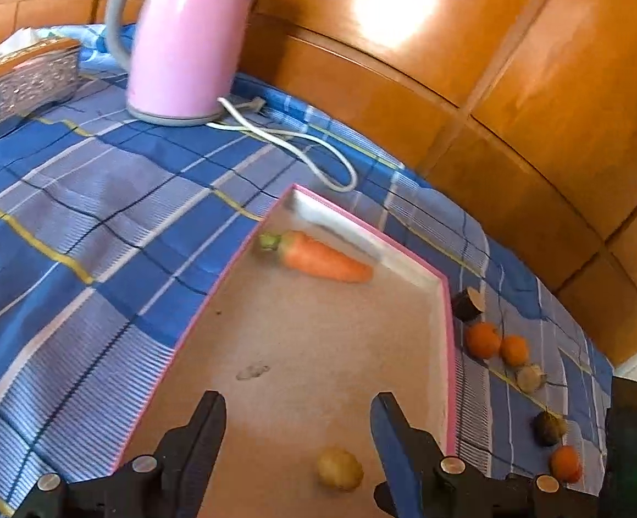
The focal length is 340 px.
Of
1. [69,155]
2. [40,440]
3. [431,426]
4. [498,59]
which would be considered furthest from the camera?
[498,59]

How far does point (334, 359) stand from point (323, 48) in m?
0.47

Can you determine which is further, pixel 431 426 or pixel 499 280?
pixel 499 280

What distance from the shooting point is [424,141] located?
1.689 ft

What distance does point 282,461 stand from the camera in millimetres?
165

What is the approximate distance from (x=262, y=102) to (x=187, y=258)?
373 mm

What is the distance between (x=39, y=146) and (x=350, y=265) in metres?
0.36

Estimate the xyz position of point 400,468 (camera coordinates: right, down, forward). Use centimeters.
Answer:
(2.3, 5.5, 7.6)

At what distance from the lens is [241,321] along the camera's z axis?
218mm

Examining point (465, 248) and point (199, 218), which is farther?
point (465, 248)

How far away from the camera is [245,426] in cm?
17.0

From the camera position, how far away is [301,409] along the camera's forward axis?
0.19 meters

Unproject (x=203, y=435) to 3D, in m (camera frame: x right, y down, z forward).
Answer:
(-0.033, 0.050, 0.083)

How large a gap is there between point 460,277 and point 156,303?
36.4 cm

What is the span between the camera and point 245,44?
47.9 centimetres

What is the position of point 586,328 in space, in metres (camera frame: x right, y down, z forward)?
(0.624, 0.128, 0.587)

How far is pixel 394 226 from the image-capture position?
1.373 feet

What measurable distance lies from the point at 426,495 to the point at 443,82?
53.9 centimetres

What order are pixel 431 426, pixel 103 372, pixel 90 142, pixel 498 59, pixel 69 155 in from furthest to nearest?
pixel 498 59
pixel 90 142
pixel 69 155
pixel 431 426
pixel 103 372

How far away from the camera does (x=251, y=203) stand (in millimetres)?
324

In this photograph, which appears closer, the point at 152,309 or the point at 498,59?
the point at 152,309

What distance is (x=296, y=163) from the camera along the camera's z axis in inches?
16.72

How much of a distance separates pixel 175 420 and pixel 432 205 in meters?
0.47
